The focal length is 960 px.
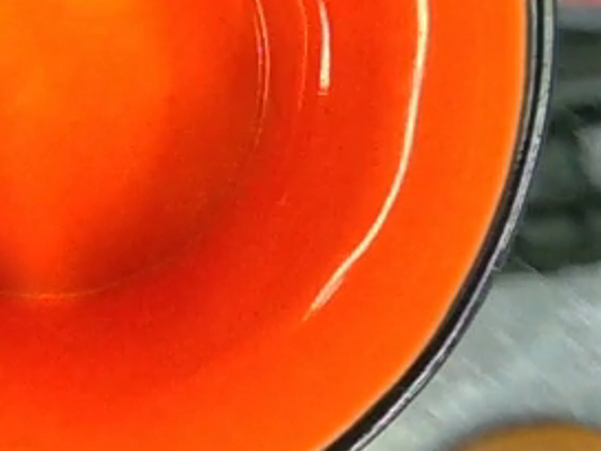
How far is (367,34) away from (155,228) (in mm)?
40

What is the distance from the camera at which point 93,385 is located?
11.1 centimetres

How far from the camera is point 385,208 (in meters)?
0.109

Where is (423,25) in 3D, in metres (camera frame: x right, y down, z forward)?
(0.012, -0.020, 0.108)

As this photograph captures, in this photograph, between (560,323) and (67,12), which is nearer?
(67,12)

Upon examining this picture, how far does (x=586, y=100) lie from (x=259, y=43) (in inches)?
9.03

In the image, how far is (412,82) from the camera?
0.110 meters

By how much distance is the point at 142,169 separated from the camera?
0.135 metres

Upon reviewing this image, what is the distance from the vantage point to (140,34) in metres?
0.134

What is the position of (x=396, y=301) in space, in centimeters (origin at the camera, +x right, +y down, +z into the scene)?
(0.9, 0.8, 10.1)

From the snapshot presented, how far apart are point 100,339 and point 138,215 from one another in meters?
0.022

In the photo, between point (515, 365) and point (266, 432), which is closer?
point (266, 432)

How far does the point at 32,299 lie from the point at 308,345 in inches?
1.78

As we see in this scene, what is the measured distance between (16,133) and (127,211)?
0.019 metres

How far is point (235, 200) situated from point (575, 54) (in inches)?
9.13

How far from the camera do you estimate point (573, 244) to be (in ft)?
1.210

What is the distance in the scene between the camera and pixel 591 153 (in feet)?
1.257

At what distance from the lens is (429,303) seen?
0.098m

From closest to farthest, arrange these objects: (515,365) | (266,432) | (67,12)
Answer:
(266,432) < (67,12) < (515,365)

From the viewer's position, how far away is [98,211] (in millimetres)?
134

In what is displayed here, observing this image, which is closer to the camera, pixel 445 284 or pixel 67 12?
pixel 445 284

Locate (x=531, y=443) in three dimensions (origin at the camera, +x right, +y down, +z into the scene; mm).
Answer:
(82, 81, 375)

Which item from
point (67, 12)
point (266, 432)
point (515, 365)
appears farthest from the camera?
point (515, 365)
